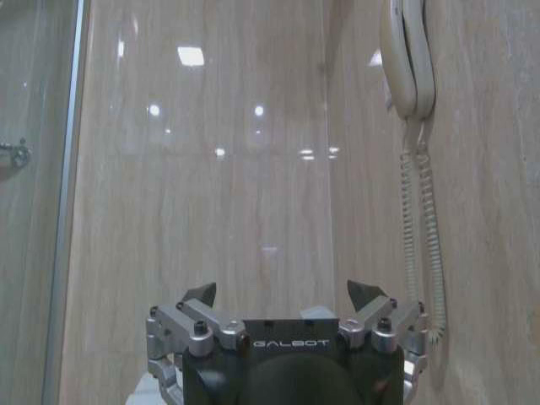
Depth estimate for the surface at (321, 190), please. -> Around 116.8 centimetres
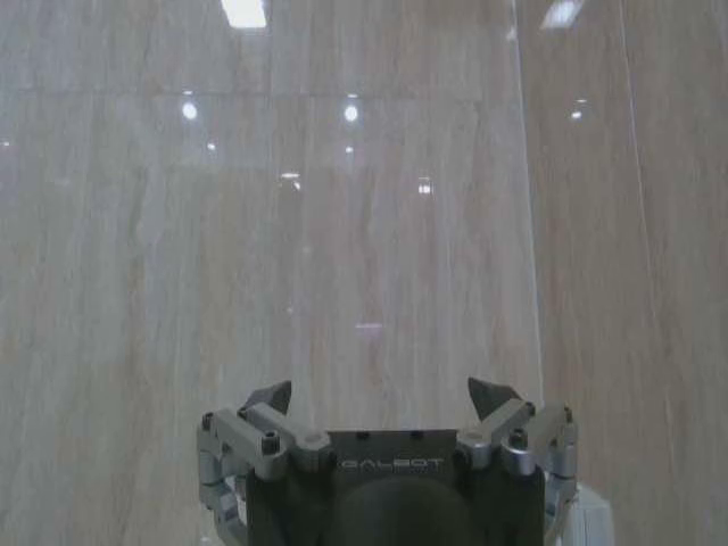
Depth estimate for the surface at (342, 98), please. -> Around 68.4 centimetres
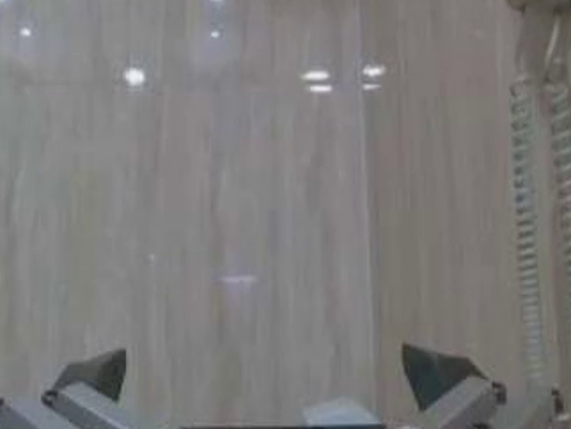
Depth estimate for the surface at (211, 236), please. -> Around 112.7 centimetres
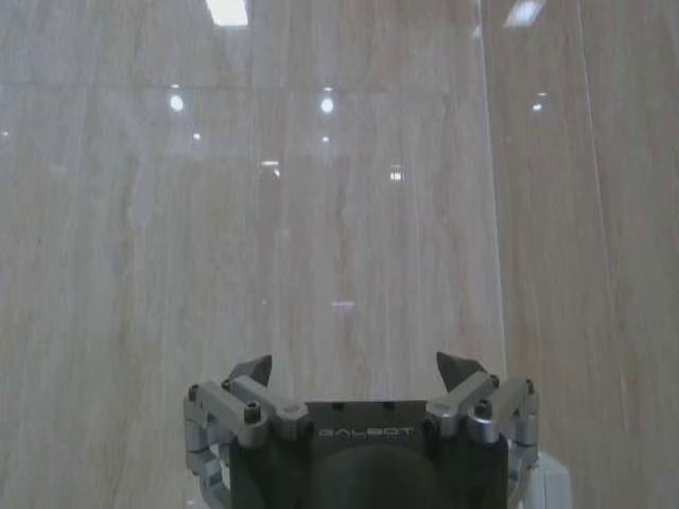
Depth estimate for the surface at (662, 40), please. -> Around 35.3 centimetres
